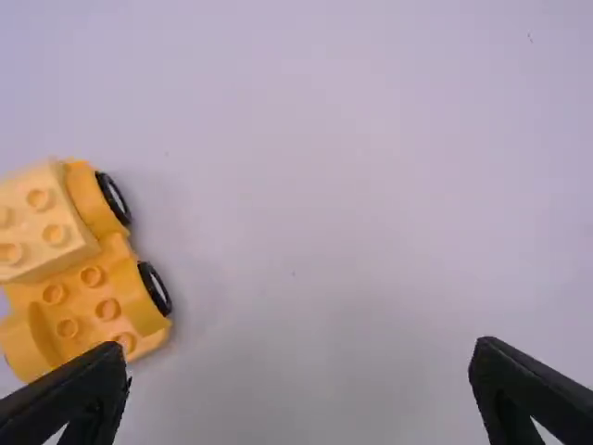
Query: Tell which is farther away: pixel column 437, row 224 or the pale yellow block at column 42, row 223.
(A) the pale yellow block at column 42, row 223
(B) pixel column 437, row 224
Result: B
